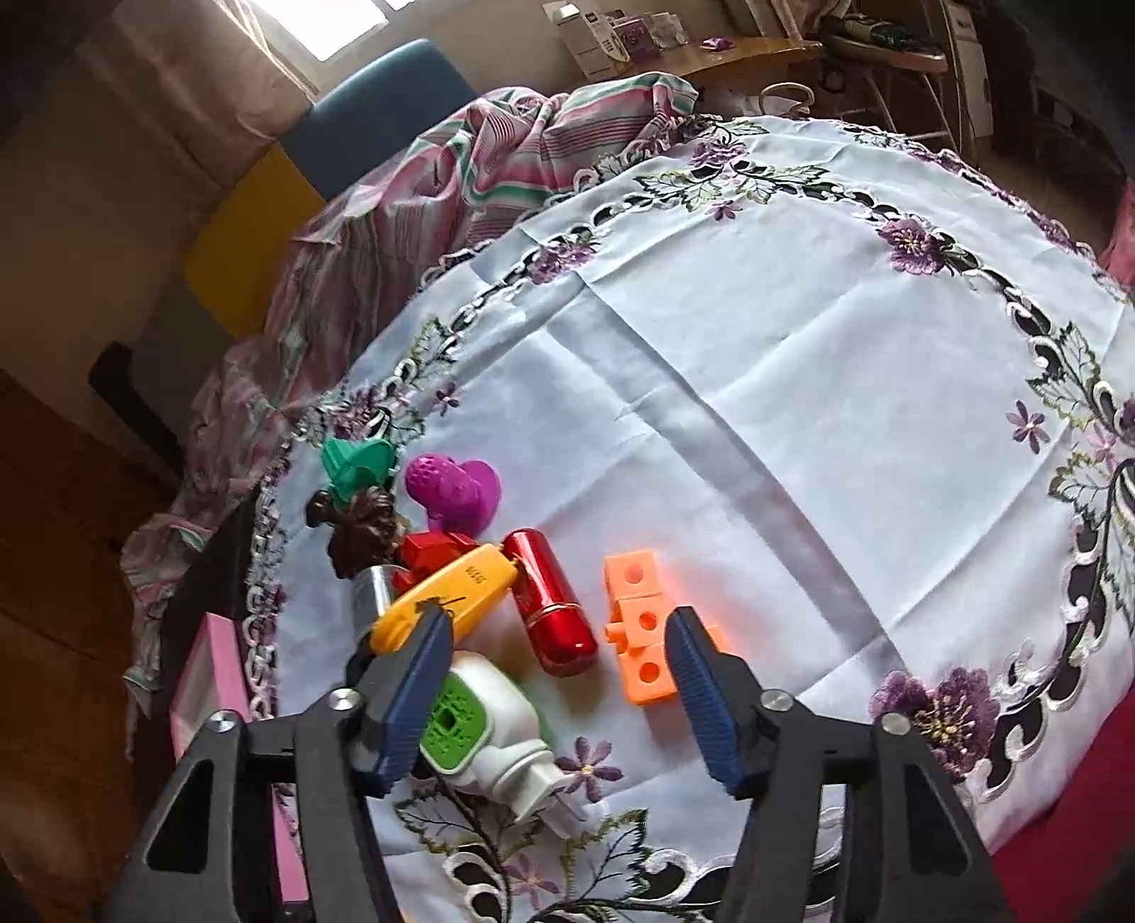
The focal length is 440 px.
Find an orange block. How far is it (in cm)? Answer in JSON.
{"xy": [639, 632], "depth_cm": 15.7}
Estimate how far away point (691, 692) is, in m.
0.090
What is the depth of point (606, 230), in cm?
32.3
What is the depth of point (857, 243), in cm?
20.1
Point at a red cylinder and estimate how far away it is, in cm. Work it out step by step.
Pixel: (554, 604)
Opposite edges: (520, 614), (573, 590)
Size in pixels = sqrt((573 - 520)^2 + (614 - 590)^2) = 58 px
Real size: about 2.5 cm
Distance = focal length * real size / size in pixels = 440 * 2.5 / 58 = 19.0 cm
